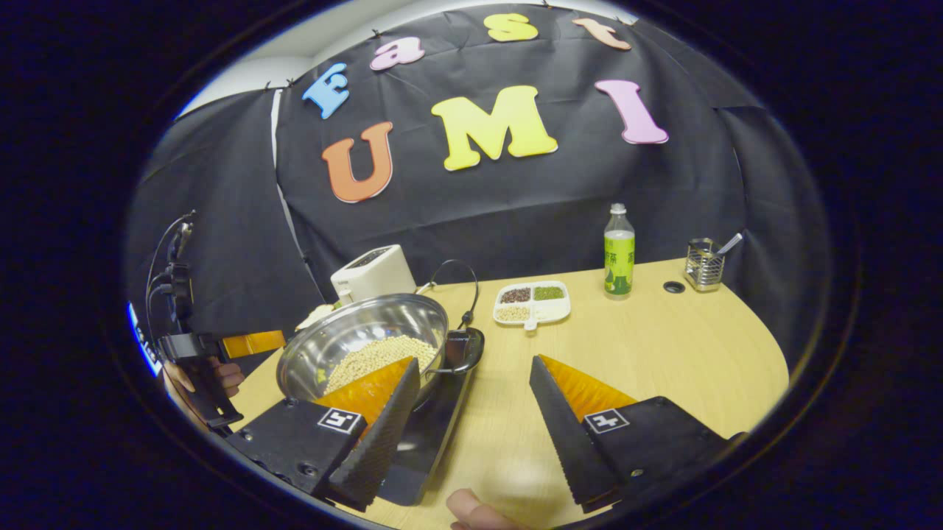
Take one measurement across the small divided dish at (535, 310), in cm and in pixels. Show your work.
Physical size ≈ 16.2 cm
Opposite edges: (493, 310), (570, 302)
Size in the image = sqrt((570 - 493)^2 + (310 - 302)^2) = 77 px
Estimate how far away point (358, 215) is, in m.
0.751
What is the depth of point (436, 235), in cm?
74.8
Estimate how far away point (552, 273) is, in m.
0.720
